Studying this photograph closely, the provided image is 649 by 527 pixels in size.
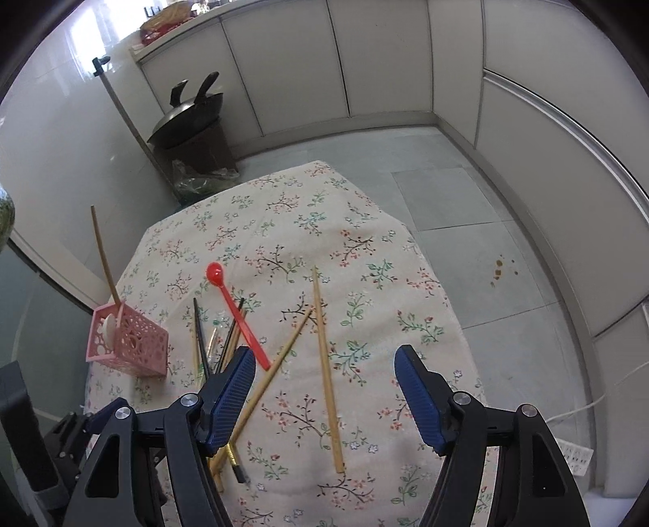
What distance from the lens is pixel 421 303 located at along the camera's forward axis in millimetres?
261

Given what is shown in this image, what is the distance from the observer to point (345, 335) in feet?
0.87

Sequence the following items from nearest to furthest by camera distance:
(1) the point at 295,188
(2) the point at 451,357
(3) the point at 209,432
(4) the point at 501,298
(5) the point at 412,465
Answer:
(3) the point at 209,432 → (5) the point at 412,465 → (2) the point at 451,357 → (1) the point at 295,188 → (4) the point at 501,298

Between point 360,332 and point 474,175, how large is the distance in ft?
2.74

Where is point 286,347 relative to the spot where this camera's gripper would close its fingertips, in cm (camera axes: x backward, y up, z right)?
(-13.8, -3.2, -4.5)

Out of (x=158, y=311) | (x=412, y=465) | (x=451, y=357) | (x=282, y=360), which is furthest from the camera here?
(x=158, y=311)

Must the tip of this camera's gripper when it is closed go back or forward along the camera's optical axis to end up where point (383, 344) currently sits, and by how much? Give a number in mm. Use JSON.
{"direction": "forward", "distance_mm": 121}

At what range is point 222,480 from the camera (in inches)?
7.74

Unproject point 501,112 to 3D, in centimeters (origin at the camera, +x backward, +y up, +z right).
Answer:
(-45.7, 50.0, 51.1)

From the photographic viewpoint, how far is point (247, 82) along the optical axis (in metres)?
0.73

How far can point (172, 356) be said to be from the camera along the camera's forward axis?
29.2cm

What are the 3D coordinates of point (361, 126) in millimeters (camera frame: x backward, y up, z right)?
(-984, 737, 165)

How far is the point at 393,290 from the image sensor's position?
11.08 inches

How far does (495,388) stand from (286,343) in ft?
1.50

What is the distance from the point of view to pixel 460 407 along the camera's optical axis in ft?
0.23

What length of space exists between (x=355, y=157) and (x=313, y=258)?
75.4 cm

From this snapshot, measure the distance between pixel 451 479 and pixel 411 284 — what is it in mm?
252

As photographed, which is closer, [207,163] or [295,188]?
[295,188]

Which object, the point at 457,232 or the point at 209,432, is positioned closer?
the point at 209,432

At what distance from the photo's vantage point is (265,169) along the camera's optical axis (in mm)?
966

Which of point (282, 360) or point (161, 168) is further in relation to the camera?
point (161, 168)

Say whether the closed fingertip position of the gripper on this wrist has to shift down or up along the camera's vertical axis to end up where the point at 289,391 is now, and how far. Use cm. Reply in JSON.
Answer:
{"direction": "down", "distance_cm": 7.5}

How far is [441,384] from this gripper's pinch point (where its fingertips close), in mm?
63

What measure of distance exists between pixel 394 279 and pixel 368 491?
9.30 inches

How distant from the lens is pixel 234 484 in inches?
7.62

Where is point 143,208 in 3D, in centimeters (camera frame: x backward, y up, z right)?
(-69.5, 27.6, -65.9)

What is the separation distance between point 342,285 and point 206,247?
0.24 meters
